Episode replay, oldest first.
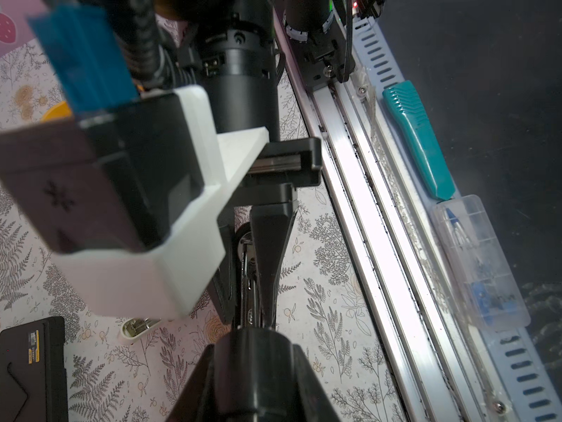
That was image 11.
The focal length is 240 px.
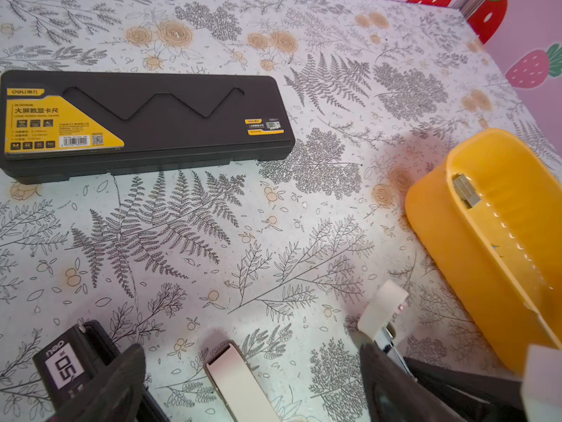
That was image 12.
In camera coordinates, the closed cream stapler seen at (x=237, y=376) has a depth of 6.1 in.
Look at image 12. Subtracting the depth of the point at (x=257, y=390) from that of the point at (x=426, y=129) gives 8.9 in.
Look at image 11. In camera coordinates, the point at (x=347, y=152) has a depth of 12.7 in.
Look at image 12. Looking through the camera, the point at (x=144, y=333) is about 6.6 in away.
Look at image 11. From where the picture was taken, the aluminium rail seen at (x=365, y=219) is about 11.9 in away.
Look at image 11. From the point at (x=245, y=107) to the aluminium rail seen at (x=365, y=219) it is 8.8 in.
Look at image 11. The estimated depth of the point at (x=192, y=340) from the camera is 11.4 in.
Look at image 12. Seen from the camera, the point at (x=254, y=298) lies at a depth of 8.1 in.
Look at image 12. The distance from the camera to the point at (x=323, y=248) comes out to 9.7 in.
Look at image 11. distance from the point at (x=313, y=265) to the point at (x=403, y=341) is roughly 4.8 in
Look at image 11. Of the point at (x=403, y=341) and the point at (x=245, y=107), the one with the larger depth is the point at (x=403, y=341).
